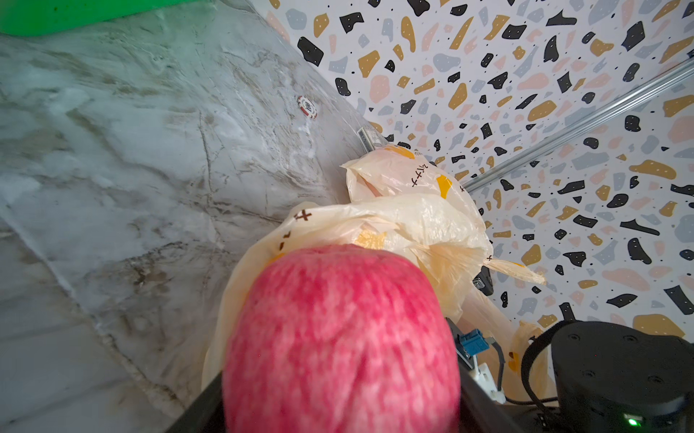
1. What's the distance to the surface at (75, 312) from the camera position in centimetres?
13.5
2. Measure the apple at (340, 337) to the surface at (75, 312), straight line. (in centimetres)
16.7
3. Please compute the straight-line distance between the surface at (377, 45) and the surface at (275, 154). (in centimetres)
37.8
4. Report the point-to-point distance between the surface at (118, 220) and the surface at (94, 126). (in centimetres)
7.1
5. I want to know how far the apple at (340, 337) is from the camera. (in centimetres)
5.8
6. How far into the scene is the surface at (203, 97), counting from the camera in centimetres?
25.6
